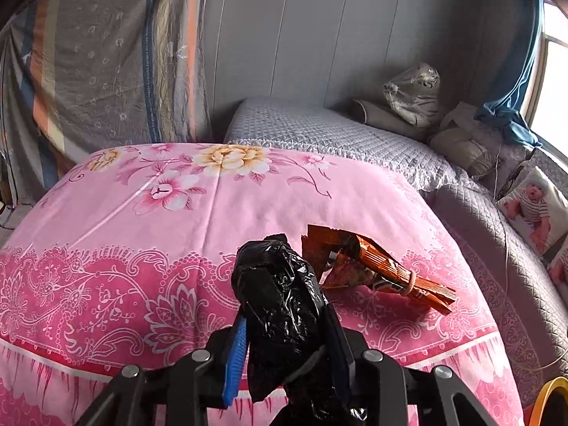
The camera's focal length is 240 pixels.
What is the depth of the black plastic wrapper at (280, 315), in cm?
11.5
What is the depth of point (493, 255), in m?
0.633
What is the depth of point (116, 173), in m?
0.307
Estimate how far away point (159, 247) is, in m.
0.219
